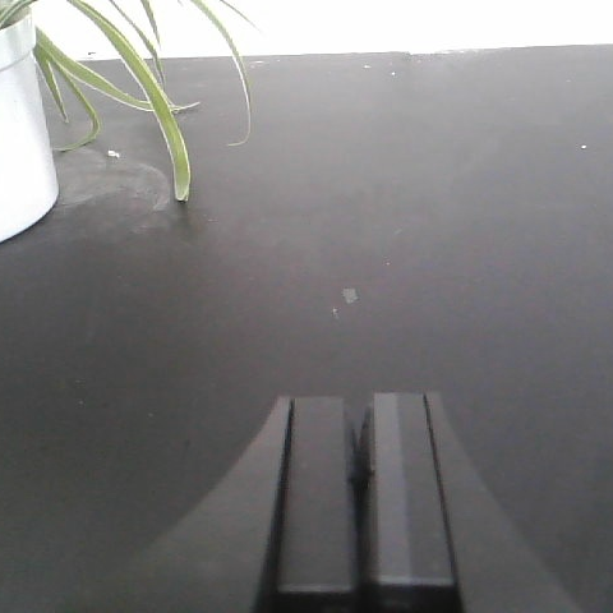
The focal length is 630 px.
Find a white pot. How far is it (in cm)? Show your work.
Pixel: (9, 178)
Edge pixels: (10, 26), (10, 235)
Size in pixels = 235 - 26 = 209 px
True size ≈ 13.5 cm
Distance from the camera = focal length · true size / size in pixels = 630 · 13.5 / 209 = 40.7 cm
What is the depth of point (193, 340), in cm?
34.2
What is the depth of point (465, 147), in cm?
53.1
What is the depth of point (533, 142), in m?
0.54
